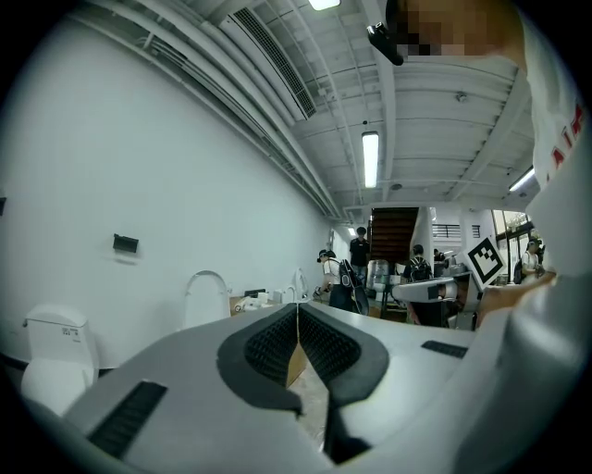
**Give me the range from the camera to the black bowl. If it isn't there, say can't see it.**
can't see it

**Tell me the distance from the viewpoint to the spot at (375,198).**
about 3.17 meters

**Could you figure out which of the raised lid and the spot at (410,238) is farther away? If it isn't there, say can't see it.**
the spot at (410,238)

